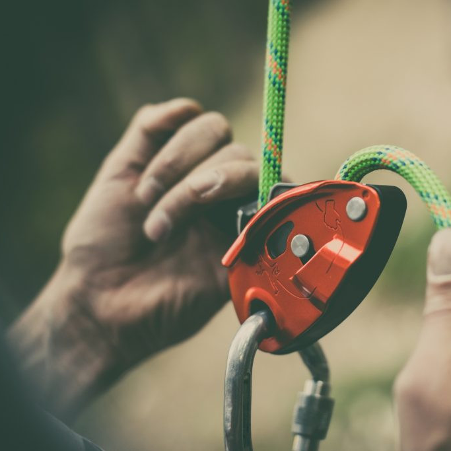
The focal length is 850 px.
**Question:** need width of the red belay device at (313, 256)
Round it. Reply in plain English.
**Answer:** To fit around the red belay device at (313, 256), the fingers should spread 6 cm.

